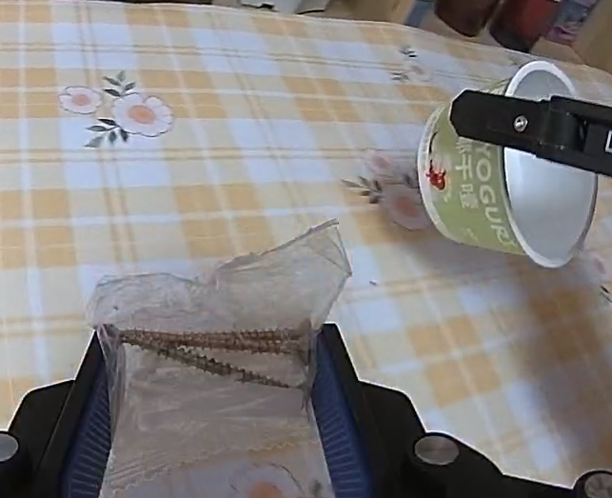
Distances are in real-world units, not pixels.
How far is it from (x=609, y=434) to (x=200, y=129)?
0.32 metres

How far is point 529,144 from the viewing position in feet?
0.63

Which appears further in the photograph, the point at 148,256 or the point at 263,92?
the point at 263,92

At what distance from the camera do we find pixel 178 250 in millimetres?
289

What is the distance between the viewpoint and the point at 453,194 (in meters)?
0.24

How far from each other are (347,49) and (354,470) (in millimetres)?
443

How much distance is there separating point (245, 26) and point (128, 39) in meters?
0.10

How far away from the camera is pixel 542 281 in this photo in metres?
0.38

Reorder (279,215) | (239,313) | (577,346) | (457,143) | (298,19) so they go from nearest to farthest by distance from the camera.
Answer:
1. (239,313)
2. (457,143)
3. (279,215)
4. (577,346)
5. (298,19)

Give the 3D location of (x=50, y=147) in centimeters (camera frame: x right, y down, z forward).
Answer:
(-13.9, -5.5, 29.7)

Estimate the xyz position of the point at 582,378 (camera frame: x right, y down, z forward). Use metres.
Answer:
(0.178, 0.085, 0.341)

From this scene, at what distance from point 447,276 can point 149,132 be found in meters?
0.20

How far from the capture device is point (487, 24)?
69.2 centimetres

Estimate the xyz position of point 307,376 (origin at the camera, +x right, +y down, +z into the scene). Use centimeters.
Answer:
(0.1, 2.7, 12.4)

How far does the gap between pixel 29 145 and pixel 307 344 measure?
0.24 meters

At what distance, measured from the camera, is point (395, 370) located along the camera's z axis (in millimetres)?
294

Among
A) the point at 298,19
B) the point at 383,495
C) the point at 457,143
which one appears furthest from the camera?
the point at 298,19

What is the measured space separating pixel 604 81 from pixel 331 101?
0.49m

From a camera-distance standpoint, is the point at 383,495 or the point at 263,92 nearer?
the point at 383,495

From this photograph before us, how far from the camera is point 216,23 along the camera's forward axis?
16.92 inches

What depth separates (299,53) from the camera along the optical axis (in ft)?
1.45

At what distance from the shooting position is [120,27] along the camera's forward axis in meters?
0.39

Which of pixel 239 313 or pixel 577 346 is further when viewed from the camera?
pixel 577 346
